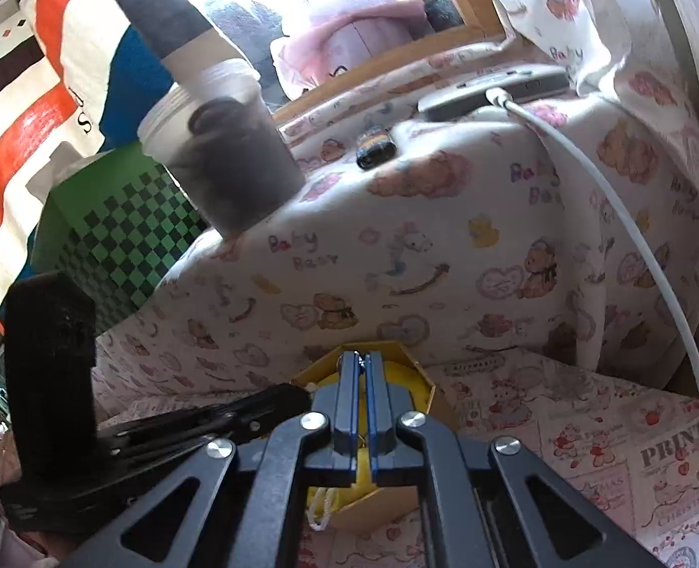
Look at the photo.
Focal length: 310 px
Operator: Taking the spot at x=196, y=178 as the closer one, how much farther is the spot at x=117, y=309?
Robot: 1.7 inches
Operator: am i right that the grey cup @ x=236, y=164 is further from camera than the green checkered box @ x=128, y=240
Robot: no
Operator: what is distance of the spot at x=246, y=242 to the camera
Robot: 6.9 inches
